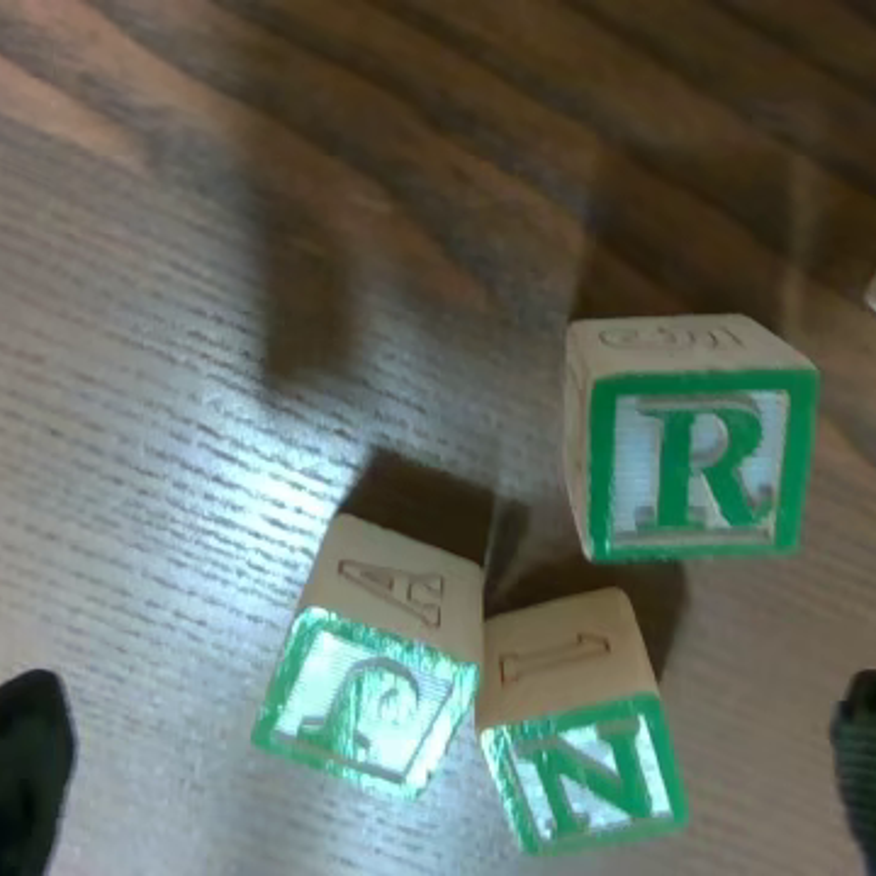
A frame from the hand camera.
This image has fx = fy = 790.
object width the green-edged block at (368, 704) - 2.9 cm
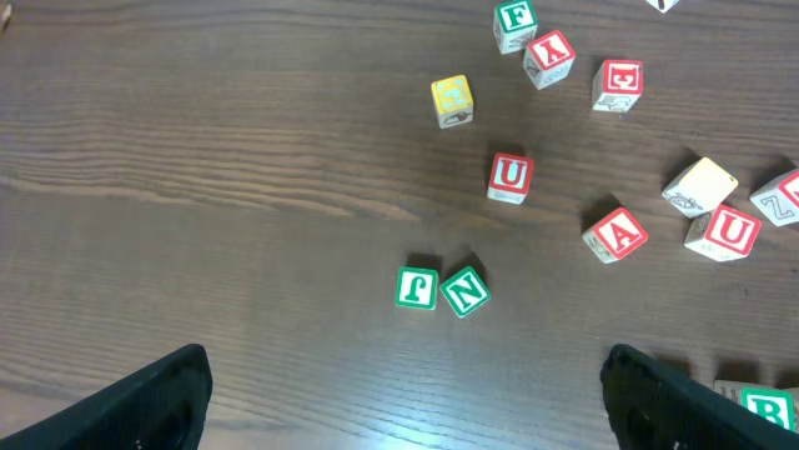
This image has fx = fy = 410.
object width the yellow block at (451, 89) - 2.9 cm
